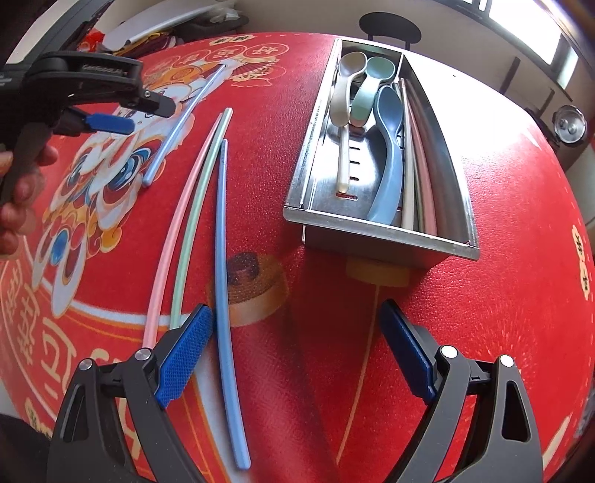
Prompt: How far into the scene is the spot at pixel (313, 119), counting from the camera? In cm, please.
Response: ~11.9 centimetres.

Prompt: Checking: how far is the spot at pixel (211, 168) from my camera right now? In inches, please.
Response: ~6.1 inches.

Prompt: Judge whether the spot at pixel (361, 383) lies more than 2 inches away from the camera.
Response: Yes.

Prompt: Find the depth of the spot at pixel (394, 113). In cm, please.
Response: ~16.2 centimetres.

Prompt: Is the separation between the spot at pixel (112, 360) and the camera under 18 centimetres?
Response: Yes.

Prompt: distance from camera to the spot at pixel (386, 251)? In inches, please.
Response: ~4.4 inches.

